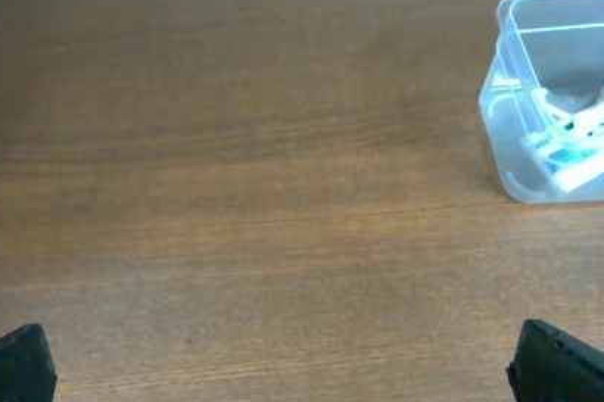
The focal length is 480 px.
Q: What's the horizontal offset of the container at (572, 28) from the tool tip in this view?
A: Looks like 8.5 in right.
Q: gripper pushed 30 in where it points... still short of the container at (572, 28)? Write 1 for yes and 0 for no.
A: 0
